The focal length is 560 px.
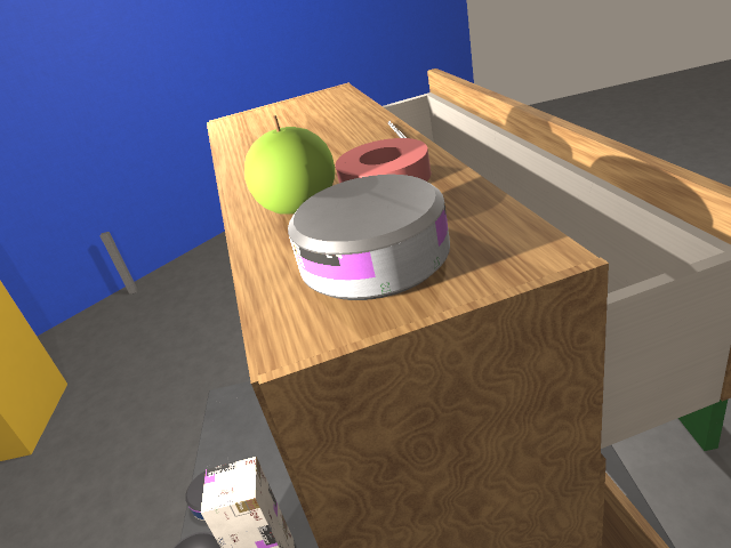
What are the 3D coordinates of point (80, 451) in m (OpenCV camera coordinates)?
(-1.212, 0.755, 2.373)

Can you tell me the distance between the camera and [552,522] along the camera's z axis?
36.4 cm

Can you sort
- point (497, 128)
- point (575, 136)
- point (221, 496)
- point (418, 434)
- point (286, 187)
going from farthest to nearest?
point (221, 496) > point (497, 128) > point (575, 136) > point (286, 187) > point (418, 434)

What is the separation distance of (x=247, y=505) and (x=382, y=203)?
547mm

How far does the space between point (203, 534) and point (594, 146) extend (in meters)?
0.800

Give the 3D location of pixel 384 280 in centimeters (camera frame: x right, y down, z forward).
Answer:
(0.9, 0.3, 27.3)

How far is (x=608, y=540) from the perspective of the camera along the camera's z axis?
2.299ft

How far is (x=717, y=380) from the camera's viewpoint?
0.361 m

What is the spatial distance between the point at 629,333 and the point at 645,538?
0.433 meters

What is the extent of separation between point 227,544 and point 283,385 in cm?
59.2

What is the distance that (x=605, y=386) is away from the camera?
0.332 metres

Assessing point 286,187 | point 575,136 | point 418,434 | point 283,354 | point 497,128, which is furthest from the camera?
point 497,128

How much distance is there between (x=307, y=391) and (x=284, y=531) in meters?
0.651

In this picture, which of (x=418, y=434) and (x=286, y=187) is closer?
(x=418, y=434)

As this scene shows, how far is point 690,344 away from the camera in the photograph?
0.335 meters

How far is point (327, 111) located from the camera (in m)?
0.596

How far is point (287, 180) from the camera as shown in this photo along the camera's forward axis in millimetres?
354

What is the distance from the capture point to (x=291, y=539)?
845 mm

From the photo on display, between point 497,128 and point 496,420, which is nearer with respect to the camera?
point 496,420

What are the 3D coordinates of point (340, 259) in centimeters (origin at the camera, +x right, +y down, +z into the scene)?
(-1.2, -0.7, 26.8)

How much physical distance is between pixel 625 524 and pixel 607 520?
28mm

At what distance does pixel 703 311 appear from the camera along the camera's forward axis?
324 millimetres

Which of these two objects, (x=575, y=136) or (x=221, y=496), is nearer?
(x=575, y=136)
